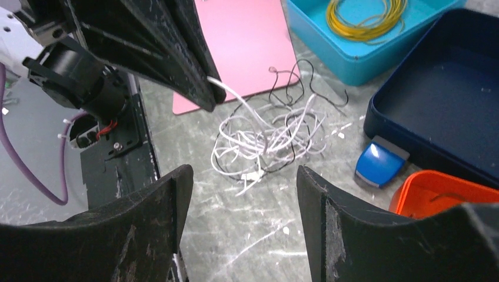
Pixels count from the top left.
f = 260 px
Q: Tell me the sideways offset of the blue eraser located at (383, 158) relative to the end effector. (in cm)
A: right 15.4 centimeters
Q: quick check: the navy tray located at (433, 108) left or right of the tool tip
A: right
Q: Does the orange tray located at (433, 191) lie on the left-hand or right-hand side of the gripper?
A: right
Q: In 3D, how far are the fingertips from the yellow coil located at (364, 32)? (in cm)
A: 34.5 centimeters
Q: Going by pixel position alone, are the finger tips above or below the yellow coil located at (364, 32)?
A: below
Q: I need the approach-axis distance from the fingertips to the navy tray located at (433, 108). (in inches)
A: 6.1 inches
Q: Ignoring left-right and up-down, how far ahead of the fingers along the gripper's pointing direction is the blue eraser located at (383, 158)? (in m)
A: 0.090 meters
